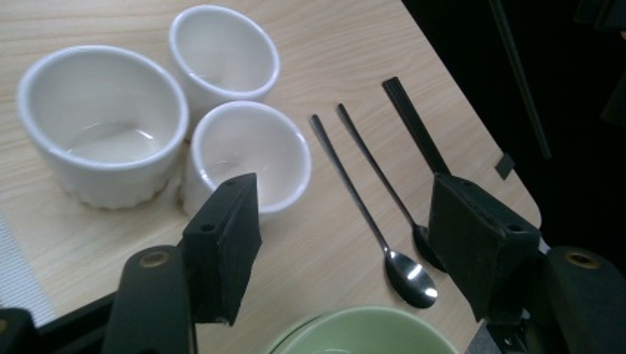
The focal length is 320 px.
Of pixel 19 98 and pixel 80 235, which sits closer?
pixel 19 98

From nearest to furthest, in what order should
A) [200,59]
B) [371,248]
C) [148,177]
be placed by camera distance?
[148,177], [200,59], [371,248]

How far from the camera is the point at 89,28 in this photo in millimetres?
216

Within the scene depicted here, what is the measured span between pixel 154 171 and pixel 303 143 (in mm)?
78

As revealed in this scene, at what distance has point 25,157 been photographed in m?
0.174

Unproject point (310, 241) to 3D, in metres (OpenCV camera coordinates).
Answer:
(-0.002, 0.048, 0.240)

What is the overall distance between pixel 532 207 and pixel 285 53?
365 mm

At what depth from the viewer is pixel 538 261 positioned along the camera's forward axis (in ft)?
0.225

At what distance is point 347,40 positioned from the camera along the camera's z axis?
350mm

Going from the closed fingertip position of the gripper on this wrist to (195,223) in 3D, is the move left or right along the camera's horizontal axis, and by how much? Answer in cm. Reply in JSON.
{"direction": "left", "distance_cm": 3.6}

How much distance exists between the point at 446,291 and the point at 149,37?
322mm

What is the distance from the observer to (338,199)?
26.6 cm

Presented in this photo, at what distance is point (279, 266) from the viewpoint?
22.2 centimetres

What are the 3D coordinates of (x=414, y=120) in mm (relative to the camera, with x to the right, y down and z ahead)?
(110, -63, 350)

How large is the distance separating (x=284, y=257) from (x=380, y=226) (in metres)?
0.095

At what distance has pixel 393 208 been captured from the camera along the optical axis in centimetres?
29.3

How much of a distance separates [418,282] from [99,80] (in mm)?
253

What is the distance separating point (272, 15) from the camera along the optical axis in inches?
12.11

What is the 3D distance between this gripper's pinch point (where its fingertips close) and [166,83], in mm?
107

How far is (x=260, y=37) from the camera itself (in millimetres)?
198

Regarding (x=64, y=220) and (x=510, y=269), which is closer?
(x=510, y=269)

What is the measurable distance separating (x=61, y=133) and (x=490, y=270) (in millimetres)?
204

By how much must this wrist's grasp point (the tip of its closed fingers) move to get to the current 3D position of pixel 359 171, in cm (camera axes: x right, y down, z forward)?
(3.2, -1.2, 17.6)

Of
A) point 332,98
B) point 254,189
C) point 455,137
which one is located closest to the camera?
point 254,189

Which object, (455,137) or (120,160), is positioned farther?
(455,137)

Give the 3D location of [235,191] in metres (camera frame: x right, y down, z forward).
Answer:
(-0.022, 0.004, 0.089)

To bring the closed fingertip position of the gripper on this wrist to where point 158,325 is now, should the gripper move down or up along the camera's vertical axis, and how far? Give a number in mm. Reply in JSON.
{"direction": "down", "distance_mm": 16}
